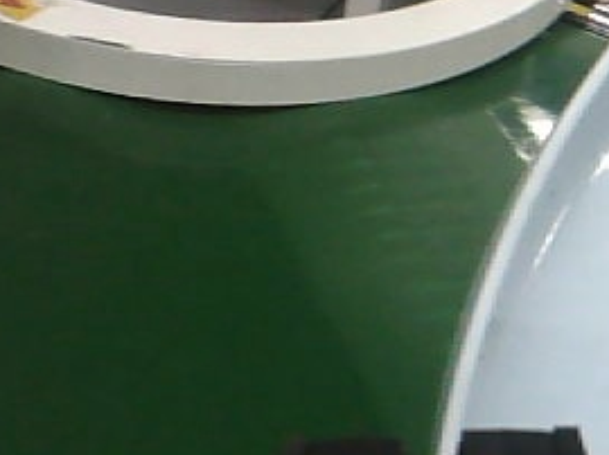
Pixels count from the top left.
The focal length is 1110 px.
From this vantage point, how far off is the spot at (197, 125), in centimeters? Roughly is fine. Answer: about 64 cm
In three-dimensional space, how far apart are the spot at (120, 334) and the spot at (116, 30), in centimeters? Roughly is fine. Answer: about 19 cm
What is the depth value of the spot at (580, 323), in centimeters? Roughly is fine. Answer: about 14 cm
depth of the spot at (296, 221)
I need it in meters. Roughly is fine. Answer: about 0.59 m
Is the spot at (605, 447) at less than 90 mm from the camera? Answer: no
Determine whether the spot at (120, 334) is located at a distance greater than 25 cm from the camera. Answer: yes
